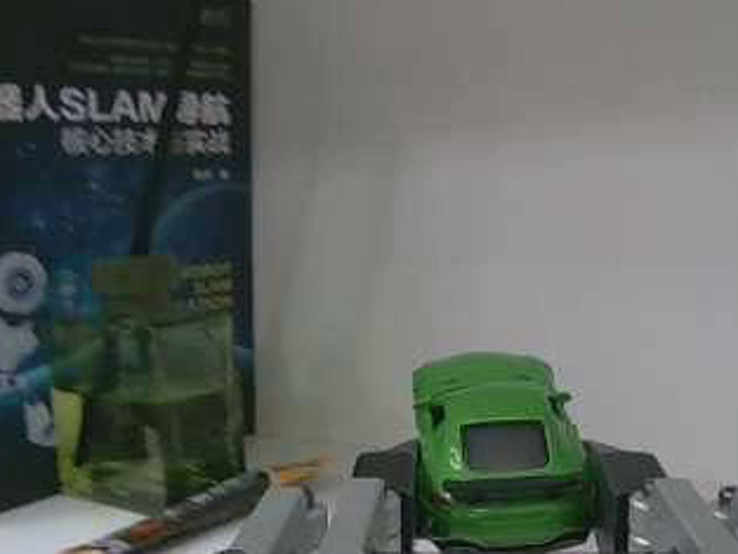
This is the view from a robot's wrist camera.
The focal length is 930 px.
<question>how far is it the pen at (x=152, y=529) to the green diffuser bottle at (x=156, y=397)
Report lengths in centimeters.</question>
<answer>5.8cm</answer>
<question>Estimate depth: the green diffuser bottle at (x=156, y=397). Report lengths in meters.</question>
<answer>0.415m</answer>
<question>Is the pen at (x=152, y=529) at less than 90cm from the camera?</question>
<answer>yes</answer>
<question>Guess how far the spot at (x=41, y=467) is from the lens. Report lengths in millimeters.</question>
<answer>468mm</answer>
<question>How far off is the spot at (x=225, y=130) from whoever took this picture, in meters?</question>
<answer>0.530m</answer>
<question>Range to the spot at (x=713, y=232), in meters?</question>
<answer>0.385m</answer>
